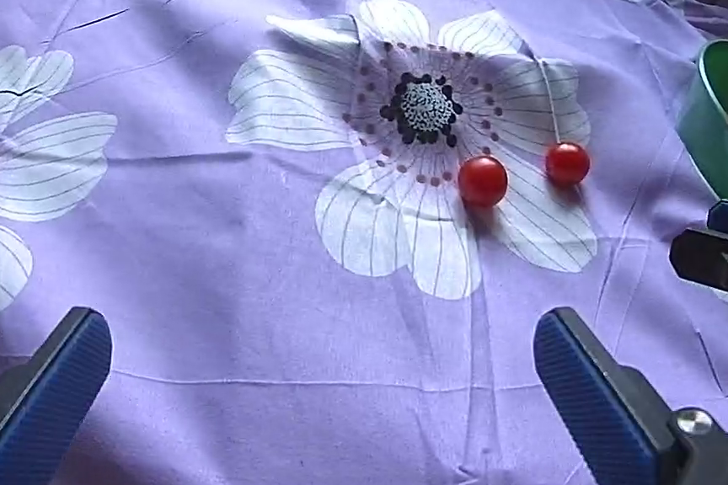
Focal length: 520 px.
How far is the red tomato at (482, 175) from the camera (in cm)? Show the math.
True span: about 2.9 cm
Endpoints: (482, 155), (482, 208)
Apparent span = 208 - 155 = 53 px
Depth = focal length * true span / apparent span = 520 * 2.9 / 53 = 28.5 cm
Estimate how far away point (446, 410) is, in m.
0.18
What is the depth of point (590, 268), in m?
0.26
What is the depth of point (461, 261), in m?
0.25
